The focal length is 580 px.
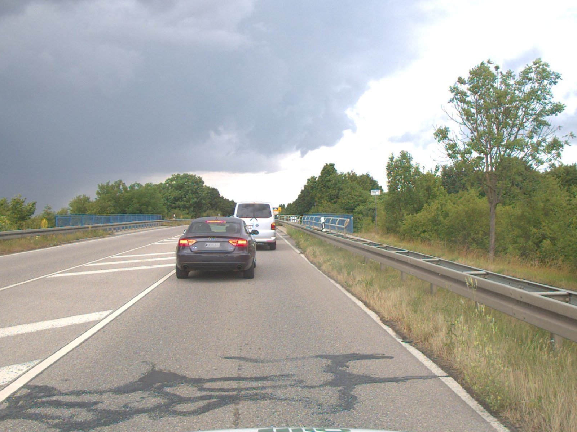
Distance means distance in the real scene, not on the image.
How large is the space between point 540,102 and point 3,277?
16.0 metres

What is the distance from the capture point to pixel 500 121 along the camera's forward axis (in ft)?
61.8

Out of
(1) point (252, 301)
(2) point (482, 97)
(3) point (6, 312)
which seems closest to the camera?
(3) point (6, 312)

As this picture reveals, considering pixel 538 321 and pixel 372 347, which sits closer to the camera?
pixel 538 321

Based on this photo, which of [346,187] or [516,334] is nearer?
[516,334]

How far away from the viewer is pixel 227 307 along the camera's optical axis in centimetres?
940

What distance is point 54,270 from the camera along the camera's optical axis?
607 inches

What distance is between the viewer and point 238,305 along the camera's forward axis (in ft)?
31.5

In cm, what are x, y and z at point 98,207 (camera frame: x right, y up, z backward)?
(-2046, 92, -6212)

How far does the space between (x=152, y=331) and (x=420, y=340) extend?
3.38 meters

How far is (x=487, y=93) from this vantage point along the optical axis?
18798 millimetres

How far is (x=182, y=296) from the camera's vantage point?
10.7 meters

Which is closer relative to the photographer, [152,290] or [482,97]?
[152,290]

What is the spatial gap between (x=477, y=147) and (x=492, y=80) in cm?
215

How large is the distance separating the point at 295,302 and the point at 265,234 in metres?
14.0

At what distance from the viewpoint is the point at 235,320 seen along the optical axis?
27.3 feet

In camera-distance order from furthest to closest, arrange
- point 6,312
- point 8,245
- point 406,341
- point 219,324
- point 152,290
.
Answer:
point 8,245 > point 152,290 > point 6,312 > point 219,324 > point 406,341

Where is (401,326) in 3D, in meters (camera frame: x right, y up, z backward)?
(1.50, -1.40, -7.76)

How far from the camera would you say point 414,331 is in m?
7.40

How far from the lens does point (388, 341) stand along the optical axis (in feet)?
23.3

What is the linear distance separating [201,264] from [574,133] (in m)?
13.2

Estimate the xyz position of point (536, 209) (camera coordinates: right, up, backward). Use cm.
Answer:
(843, 22, -2000)

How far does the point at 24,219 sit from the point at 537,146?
27995 millimetres
